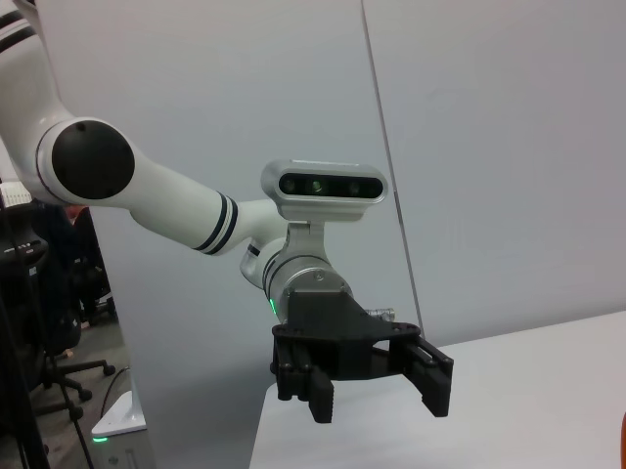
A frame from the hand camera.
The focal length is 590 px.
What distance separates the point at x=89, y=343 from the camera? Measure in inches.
147 in
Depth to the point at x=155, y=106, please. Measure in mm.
768 mm
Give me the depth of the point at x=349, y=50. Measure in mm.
761 mm
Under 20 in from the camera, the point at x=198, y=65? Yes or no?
No
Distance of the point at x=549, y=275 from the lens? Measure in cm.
82 cm
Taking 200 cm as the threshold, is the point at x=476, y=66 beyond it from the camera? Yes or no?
No
